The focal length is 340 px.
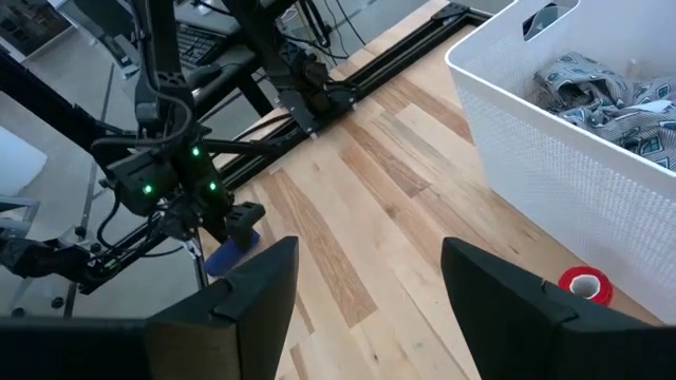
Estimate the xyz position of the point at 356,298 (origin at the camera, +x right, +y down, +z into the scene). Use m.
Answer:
(0.024, 0.147, 0.475)

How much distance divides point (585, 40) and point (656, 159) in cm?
19.8

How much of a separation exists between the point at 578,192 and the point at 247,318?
32.6cm

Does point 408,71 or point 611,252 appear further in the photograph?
point 408,71

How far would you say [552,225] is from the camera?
1.282 ft

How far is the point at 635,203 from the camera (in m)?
0.244

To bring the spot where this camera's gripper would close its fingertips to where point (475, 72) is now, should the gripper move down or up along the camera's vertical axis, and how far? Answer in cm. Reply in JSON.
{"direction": "up", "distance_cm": 15.1}

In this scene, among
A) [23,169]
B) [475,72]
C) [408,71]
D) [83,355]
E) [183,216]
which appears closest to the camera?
[83,355]

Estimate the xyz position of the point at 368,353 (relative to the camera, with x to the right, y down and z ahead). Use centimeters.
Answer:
(3.6, 20.0, 42.5)

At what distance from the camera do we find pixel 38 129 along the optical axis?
4794 millimetres

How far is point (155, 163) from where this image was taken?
1.475 ft

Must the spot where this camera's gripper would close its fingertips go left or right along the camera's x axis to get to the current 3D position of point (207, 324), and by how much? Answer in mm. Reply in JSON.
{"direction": "left", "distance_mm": 32}

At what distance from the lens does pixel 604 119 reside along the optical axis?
0.329 metres

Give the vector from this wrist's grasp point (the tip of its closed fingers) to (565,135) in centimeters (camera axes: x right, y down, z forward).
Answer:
(16.1, -6.1, 14.9)

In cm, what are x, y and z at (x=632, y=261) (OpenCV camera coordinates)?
(25.8, 6.1, 29.9)

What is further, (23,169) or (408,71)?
(23,169)

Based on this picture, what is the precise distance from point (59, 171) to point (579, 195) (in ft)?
15.447

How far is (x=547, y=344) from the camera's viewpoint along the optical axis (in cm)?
6.0

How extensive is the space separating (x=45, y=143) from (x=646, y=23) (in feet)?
19.262

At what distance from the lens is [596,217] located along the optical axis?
301 mm

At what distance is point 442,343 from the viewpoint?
0.397 meters

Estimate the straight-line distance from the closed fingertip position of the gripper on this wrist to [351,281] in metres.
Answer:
0.401

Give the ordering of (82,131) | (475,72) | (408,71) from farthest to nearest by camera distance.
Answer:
(408,71) → (82,131) → (475,72)

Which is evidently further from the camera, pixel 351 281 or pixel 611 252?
pixel 351 281

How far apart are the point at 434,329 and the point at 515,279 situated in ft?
1.222

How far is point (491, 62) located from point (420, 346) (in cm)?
33.6

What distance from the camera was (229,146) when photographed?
2.245ft
